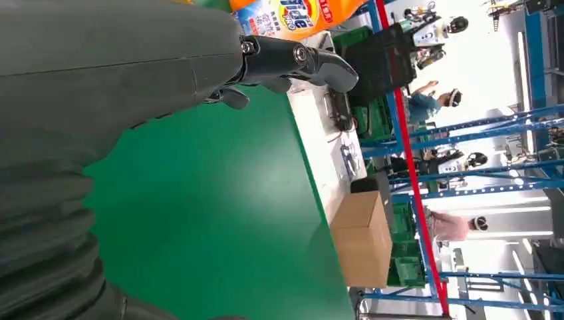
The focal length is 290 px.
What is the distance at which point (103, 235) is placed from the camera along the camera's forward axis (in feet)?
0.972

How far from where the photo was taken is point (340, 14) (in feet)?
1.426

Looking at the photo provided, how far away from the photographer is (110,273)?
0.969ft

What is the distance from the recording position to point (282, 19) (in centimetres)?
44.6

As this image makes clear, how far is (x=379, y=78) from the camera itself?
178.9 cm
